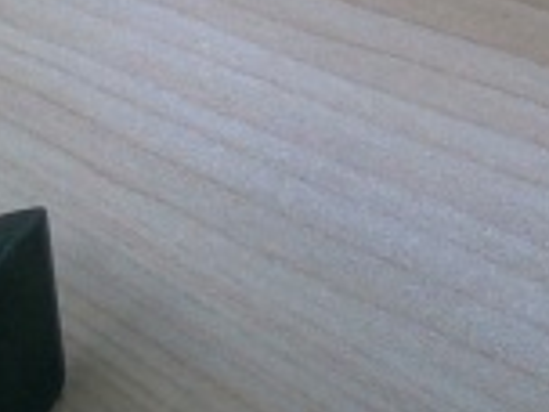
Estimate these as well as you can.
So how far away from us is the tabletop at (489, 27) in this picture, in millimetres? 124 millimetres
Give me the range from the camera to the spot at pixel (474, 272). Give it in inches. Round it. 4 inches
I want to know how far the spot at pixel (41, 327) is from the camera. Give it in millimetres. 81 millimetres
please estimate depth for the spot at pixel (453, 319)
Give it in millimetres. 102 millimetres
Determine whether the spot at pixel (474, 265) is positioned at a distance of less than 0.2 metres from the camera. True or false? true
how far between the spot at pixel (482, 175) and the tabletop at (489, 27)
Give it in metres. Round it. 0.03 metres
